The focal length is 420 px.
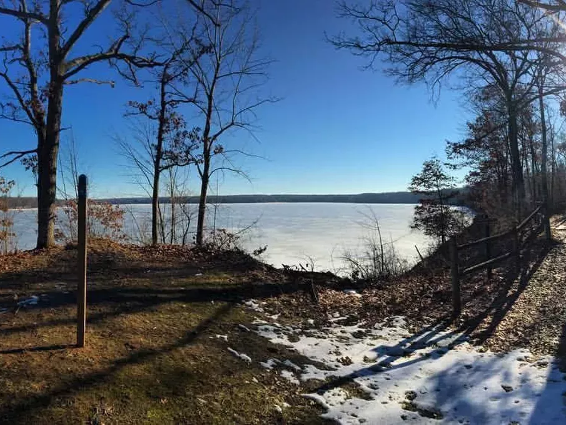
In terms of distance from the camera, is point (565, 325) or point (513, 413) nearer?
point (513, 413)

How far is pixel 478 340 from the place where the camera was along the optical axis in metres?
6.35

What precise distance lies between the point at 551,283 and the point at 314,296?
5.08m

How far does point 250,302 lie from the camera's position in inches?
300

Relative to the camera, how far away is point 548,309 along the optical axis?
7231mm

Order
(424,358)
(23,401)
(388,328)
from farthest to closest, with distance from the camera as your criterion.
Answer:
(388,328)
(424,358)
(23,401)

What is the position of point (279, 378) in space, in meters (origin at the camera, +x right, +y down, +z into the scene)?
(-0.04, 1.89, 4.77)

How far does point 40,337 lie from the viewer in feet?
15.3

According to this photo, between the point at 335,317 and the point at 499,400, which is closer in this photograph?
the point at 499,400

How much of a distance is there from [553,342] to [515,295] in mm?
2452

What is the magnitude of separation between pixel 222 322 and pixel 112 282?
253 centimetres

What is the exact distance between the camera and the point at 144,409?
361 centimetres

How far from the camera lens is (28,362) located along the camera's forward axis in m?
3.99

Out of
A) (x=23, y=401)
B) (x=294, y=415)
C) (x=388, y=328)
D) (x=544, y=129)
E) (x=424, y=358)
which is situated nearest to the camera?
(x=23, y=401)

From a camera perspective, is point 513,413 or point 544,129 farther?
point 544,129

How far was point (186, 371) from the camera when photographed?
4457 mm

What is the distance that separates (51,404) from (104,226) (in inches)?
723

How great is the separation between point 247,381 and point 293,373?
0.67 meters

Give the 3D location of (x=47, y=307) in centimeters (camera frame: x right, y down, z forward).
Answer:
(-319, 128, 587)

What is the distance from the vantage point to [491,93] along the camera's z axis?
2174 centimetres

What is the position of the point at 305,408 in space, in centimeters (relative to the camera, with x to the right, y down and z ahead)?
(23, 194, 413)

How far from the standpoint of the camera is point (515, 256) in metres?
9.99

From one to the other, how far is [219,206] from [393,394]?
17.9 metres
